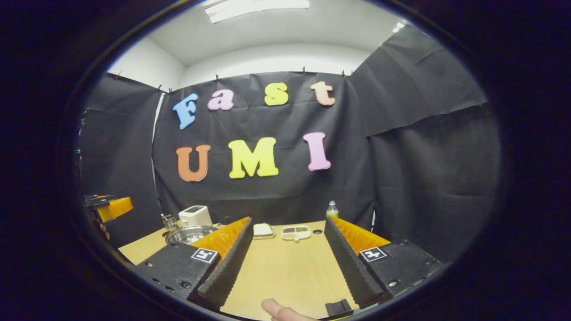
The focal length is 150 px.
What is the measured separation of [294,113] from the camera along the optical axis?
1037mm

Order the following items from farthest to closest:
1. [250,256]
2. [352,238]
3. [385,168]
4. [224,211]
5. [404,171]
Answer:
[224,211] → [385,168] → [404,171] → [250,256] → [352,238]

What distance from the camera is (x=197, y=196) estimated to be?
0.911m

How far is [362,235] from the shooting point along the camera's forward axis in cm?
9.2

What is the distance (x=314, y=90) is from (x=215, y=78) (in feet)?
3.385

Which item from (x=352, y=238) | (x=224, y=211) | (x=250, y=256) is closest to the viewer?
(x=352, y=238)

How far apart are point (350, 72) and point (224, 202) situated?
1.847 metres

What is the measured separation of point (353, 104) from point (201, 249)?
1.301 m

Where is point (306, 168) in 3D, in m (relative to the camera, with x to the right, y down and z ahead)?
(0.140, 0.039, 0.990)

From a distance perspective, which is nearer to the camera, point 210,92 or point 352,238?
point 352,238

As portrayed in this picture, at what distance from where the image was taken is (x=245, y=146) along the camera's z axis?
1012mm

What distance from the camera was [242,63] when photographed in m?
1.167

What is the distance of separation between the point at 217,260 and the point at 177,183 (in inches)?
45.15

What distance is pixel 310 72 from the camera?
1075mm

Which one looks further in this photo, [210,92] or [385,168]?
[210,92]

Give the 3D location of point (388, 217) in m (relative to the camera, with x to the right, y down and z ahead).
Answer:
(0.689, 0.415, 0.726)

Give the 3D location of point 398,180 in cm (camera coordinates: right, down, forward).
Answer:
(67.9, 11.4, 67.5)

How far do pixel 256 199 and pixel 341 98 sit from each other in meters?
1.109

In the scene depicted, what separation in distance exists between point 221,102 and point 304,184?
3.308ft

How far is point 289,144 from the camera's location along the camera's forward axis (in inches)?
39.86

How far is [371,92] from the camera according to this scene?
0.806m

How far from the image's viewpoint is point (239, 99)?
1049 millimetres
